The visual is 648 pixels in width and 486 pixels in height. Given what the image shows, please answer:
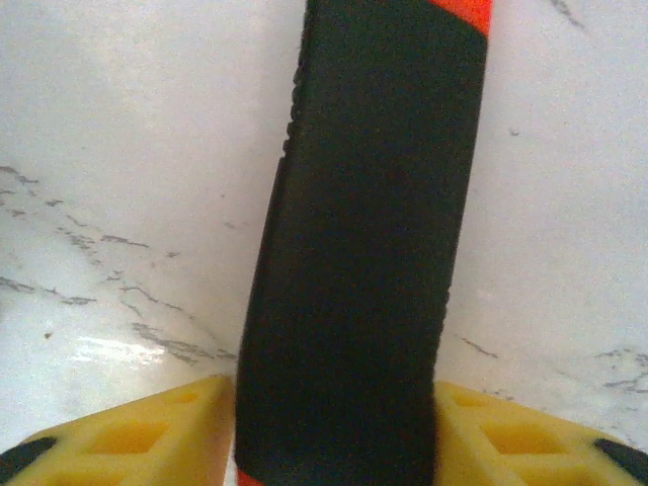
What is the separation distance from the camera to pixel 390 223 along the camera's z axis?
0.230 feet

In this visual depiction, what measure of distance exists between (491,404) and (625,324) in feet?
0.126

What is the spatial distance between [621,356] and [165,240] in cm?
10.6

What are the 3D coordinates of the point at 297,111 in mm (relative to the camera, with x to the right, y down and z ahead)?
(-5, -24, 70)

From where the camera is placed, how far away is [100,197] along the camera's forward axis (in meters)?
0.082

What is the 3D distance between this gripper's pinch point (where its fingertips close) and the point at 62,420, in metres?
0.064

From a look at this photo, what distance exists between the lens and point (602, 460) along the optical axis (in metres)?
0.063

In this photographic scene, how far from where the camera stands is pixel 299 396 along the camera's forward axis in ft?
0.236

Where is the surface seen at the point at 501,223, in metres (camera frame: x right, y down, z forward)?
(0.038, -0.005, 0.084)

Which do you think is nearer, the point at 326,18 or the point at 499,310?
the point at 326,18

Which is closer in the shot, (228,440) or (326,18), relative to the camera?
(326,18)

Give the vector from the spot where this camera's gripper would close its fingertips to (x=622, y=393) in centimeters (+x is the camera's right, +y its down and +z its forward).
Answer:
(7.0, -0.1, 0.0)

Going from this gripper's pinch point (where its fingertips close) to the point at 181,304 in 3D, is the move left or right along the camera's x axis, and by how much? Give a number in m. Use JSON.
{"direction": "left", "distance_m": 0.032}

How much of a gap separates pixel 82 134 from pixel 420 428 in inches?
3.50

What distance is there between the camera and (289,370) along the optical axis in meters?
0.072

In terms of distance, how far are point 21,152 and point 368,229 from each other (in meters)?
0.072

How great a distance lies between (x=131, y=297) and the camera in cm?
8.8

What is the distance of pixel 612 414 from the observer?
0.095m

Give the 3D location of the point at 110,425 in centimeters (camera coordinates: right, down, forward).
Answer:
(-3.8, 3.2, 7.1)

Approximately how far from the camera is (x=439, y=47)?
6.7cm

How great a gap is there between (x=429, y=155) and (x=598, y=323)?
58 mm

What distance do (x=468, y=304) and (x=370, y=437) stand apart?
36 mm

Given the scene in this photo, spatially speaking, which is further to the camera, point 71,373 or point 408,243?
point 71,373

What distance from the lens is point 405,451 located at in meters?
0.076
